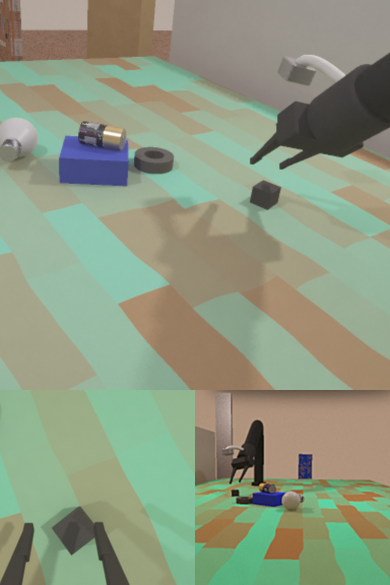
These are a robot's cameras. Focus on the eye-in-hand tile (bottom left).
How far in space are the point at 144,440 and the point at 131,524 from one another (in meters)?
0.09

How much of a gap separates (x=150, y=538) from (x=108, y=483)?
67mm

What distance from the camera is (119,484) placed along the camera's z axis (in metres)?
0.17

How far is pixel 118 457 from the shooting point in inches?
6.94

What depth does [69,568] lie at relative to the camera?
6.40 inches

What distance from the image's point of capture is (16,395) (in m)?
0.18

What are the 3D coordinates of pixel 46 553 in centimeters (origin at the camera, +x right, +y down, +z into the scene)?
(-5.3, 7.0, 16.3)

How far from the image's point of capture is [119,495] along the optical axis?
172 millimetres

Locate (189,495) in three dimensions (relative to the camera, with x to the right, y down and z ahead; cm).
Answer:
(8.7, 0.8, 17.4)

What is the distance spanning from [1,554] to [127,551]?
13.3cm

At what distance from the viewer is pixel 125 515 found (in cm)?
17.0

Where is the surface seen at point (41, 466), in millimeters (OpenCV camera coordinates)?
(-62, -23, 173)

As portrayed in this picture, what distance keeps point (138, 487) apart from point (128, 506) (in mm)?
21

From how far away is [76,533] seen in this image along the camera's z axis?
14.1cm

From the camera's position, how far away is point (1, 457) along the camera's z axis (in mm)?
172

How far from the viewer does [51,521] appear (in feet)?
0.55
